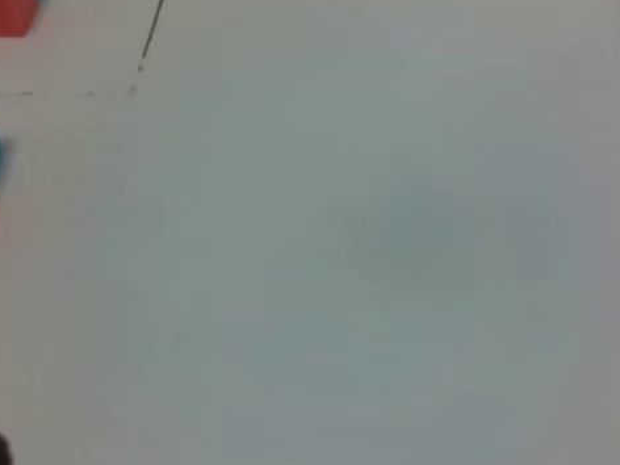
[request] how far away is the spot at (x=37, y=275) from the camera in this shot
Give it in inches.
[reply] Approx. 17.4 in.
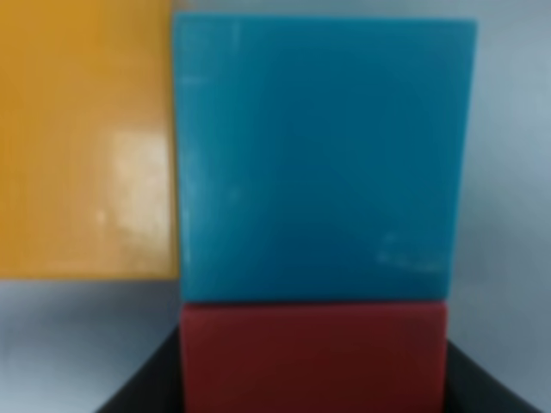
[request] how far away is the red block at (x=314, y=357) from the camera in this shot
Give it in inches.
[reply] Approx. 3.3 in.
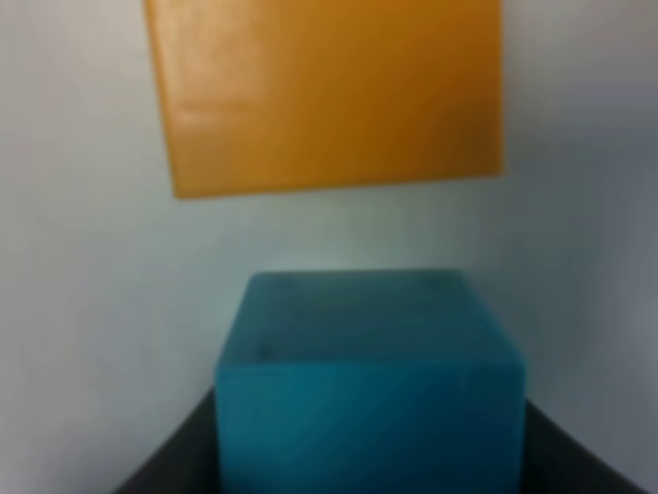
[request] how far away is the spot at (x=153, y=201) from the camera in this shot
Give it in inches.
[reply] Approx. 4.5 in.
